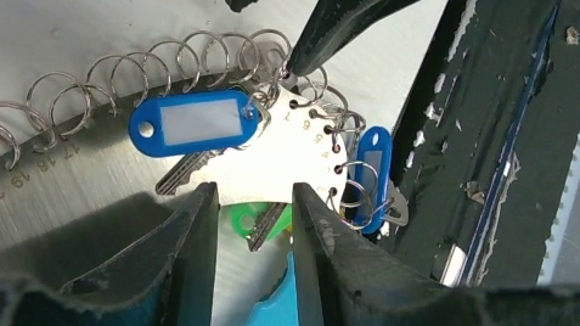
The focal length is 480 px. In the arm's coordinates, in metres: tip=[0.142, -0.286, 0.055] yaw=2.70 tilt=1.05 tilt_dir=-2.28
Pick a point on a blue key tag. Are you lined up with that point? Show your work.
Blue key tag: pixel (213, 119)
Spot straight below the gripper: (206, 190)
Error right in the image ≈ -0.001 m
Error up in the image ≈ 0.027 m
Image right, in the arm's axes = (cos(yaw), sin(yaw)) = (cos(2.70), sin(2.70)) = (-0.904, 0.427)
Image up, in the arm's axes = (-sin(yaw), cos(yaw)) = (-0.427, -0.904)
Move = error right · image right + error up · image up = -0.001 · (-0.904, 0.427) + 0.027 · (-0.427, -0.904) = (-0.011, -0.025) m
Goal = tip + move = (0.142, -0.286) + (-0.011, -0.025) = (0.131, -0.311) m
Length of the move = √((-0.011)² + (-0.025)²) = 0.027 m
Lined up (within 0.02 m)? 0.027 ≥ 0.02, so no
